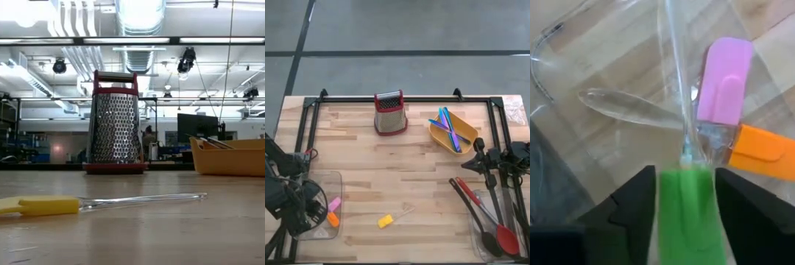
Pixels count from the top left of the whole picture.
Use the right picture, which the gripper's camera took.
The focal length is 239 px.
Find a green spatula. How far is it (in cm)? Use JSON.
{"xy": [687, 210], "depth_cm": 10.2}
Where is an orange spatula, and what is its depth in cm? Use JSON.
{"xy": [773, 150], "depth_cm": 18.0}
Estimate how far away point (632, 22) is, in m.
0.164
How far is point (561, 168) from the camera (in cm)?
18.5
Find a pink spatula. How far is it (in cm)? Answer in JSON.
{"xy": [724, 81], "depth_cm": 17.1}
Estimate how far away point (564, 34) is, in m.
0.162
